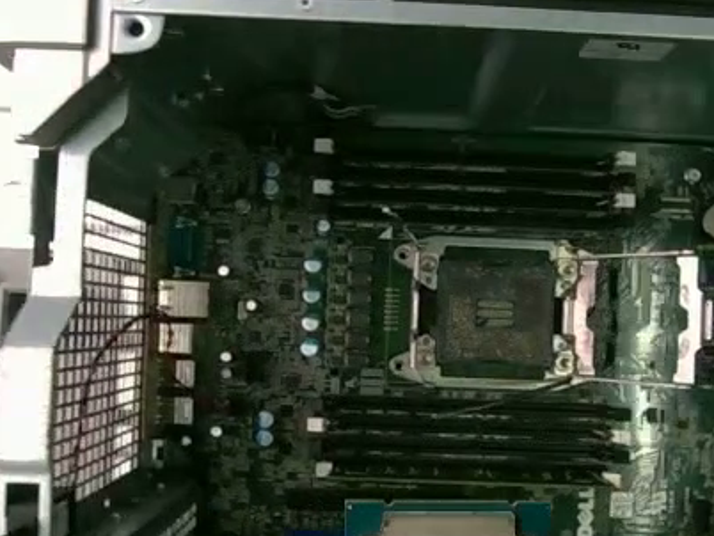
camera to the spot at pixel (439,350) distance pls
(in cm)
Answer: 35 cm
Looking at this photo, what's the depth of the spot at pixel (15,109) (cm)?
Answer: 22 cm
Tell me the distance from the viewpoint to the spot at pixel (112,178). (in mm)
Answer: 274 mm
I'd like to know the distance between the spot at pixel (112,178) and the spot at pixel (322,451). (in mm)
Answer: 161 mm
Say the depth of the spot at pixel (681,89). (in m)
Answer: 0.27 m
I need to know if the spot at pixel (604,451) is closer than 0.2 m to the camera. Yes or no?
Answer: No
